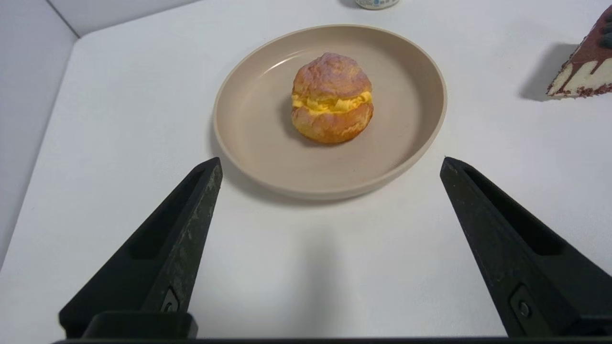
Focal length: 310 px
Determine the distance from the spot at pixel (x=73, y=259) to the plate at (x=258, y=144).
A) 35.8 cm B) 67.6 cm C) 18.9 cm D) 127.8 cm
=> C
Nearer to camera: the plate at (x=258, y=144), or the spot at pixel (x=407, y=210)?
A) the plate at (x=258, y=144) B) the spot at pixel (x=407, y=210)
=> B
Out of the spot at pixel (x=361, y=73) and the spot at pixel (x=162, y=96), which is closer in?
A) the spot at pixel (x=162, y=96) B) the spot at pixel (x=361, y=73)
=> B
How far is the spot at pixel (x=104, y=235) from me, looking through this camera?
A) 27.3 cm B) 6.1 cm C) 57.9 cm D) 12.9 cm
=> A
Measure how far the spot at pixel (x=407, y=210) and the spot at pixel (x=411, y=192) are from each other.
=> 1.6 cm
